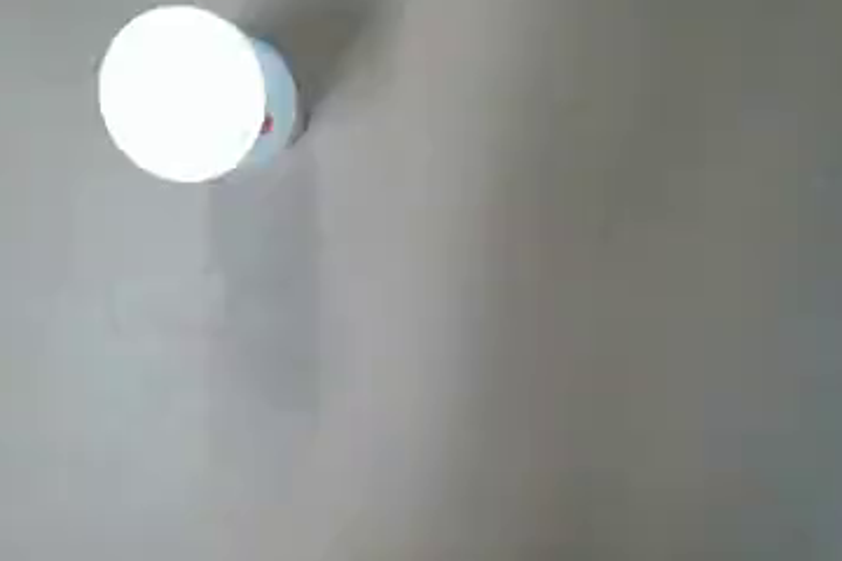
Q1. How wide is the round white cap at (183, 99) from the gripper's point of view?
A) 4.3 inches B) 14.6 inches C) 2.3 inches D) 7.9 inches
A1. C) 2.3 inches

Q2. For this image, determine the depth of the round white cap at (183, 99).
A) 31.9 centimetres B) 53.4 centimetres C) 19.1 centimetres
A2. A) 31.9 centimetres

